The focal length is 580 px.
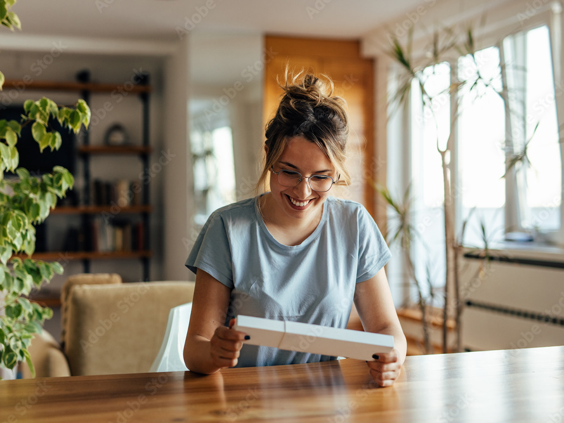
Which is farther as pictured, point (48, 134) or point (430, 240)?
point (430, 240)

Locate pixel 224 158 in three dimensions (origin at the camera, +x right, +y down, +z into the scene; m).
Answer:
(-0.51, -0.47, 5.06)

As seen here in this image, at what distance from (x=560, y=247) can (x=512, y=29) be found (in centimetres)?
147

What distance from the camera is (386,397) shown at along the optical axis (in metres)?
1.05

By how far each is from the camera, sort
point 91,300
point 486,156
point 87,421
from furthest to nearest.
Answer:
1. point 486,156
2. point 91,300
3. point 87,421

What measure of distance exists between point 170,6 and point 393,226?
2.56 m

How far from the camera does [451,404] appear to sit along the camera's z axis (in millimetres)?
1012

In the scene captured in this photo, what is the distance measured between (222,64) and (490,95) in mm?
2193

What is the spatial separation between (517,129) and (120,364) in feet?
9.48

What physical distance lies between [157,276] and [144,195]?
2.84ft

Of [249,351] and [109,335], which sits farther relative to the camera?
[109,335]

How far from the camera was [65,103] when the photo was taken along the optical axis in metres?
5.71

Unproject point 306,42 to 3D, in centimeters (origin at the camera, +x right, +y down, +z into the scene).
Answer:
(22, -150, 512)

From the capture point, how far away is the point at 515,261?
11.4 feet

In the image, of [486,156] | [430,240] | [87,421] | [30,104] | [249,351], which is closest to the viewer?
[87,421]

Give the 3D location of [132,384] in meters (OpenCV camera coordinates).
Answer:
(-0.28, 0.33, 1.09)

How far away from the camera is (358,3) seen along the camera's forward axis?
4.29 meters

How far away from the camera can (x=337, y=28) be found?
4934 mm

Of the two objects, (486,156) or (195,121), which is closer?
(486,156)

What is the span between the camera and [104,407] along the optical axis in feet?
3.18

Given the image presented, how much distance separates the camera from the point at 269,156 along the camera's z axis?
1408 mm

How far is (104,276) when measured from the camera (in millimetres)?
2718

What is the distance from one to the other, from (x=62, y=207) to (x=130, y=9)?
210 centimetres
